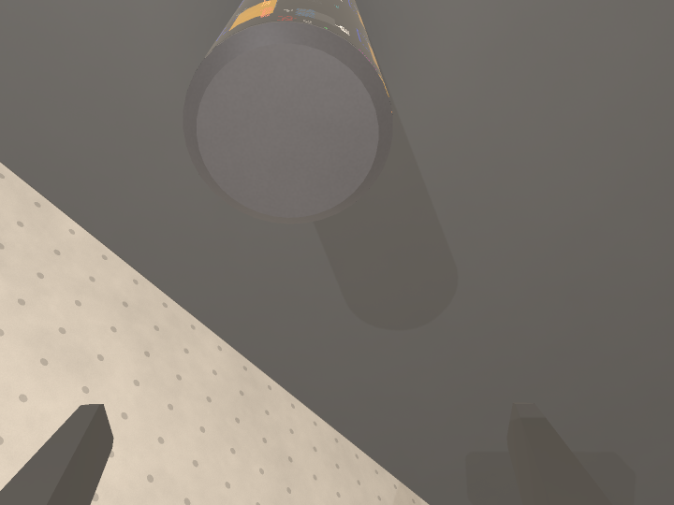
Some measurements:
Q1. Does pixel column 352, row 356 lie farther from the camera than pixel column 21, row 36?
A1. Yes

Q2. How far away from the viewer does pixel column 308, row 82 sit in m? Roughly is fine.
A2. 0.14 m or so.

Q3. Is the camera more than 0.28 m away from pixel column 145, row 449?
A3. Yes

